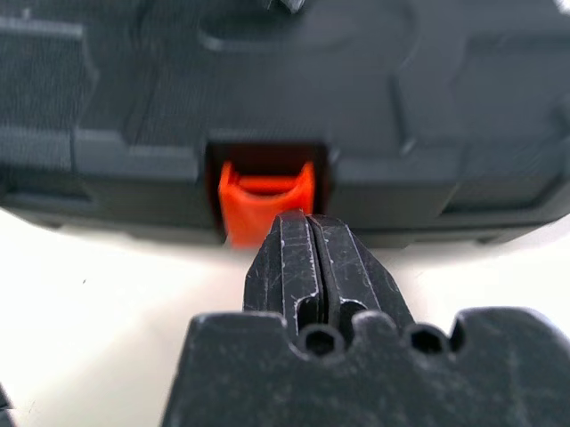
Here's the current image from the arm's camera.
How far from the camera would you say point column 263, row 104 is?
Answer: Looks like 10.3 cm.
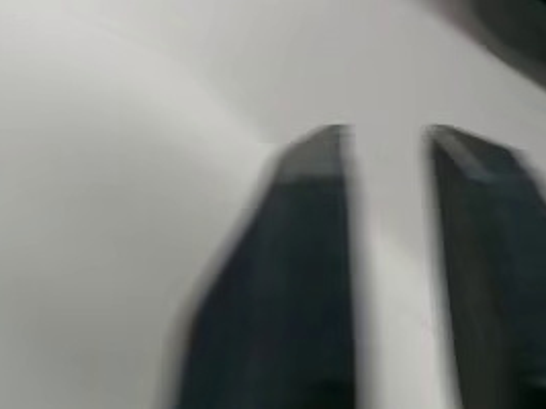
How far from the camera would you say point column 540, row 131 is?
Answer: Looks like 19.4 cm.
